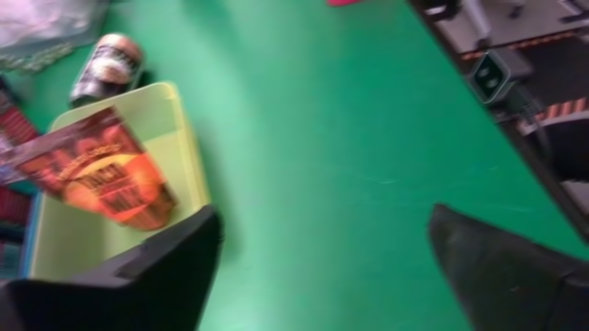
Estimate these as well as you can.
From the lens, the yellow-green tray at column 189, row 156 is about 271 millimeters away.
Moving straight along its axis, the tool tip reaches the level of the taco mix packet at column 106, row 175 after 125 millimeters.
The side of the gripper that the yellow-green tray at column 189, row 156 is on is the left.
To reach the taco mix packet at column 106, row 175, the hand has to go left.
